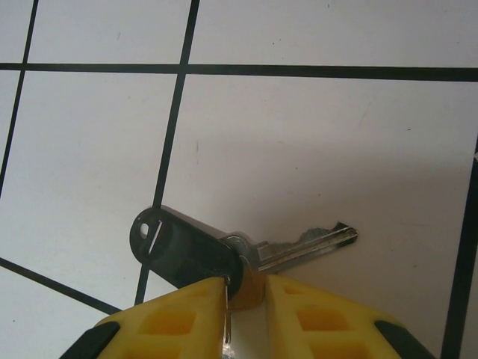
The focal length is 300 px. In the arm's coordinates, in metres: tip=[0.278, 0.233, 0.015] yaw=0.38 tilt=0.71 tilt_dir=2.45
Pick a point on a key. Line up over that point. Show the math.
Key: at (187, 245)
Going straight down, the gripper lands at: (250, 288)
Offset right in the picture ~ -0.024 m
Offset up in the picture ~ 0.014 m
Picture right, in the arm's axes = (cos(yaw), sin(yaw)) = (cos(0.38), sin(0.38)) = (0.929, 0.371)
Picture up, in the arm's axes = (-sin(yaw), cos(yaw)) = (-0.371, 0.929)
Move = offset right * picture right + offset up * picture up = -0.024 * (0.929, 0.371) + 0.014 * (-0.371, 0.929) = (-0.027, 0.004) m
New position = tip + move = (0.278, 0.233) + (-0.027, 0.004) = (0.251, 0.237) m
Length of the move = sqrt((-0.027)**2 + 0.004**2) = 0.027 m
Lined up before moving (within 0.02 m)? 0.027 >= 0.02, so no
